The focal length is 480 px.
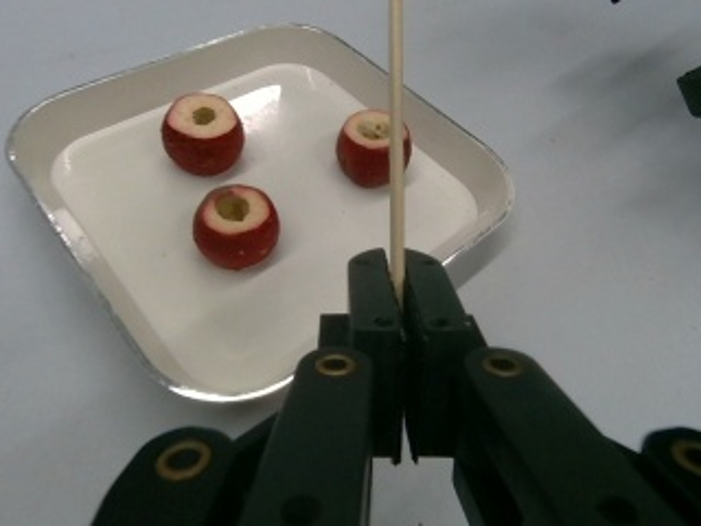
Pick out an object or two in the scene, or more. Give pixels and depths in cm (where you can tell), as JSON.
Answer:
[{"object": "shallow white tray", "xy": [97, 275], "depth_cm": 15.1}, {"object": "thin wooden skewer", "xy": [395, 119]}]

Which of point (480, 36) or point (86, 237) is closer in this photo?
point (86, 237)

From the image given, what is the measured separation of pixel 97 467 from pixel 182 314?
5.0 centimetres

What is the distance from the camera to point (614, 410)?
155mm

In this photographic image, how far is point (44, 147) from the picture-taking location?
18.1 centimetres

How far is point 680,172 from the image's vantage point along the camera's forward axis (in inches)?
9.09

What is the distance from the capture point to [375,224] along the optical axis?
18.6 cm

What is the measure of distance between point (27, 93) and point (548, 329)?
242 mm

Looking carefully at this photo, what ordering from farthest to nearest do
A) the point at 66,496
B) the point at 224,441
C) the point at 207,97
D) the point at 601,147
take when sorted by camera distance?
the point at 601,147, the point at 207,97, the point at 66,496, the point at 224,441

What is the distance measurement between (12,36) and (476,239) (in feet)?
0.81

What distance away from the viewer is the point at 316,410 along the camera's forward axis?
0.06m

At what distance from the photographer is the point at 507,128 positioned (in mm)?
236

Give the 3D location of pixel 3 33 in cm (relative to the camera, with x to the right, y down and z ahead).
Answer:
(-17.3, -11.4, 23.2)

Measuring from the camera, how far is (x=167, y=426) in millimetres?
136

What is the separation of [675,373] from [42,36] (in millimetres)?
316

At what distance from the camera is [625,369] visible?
16.5cm

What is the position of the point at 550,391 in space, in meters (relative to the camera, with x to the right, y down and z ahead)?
(0.027, 0.017, 0.064)

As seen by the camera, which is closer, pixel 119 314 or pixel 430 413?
pixel 430 413
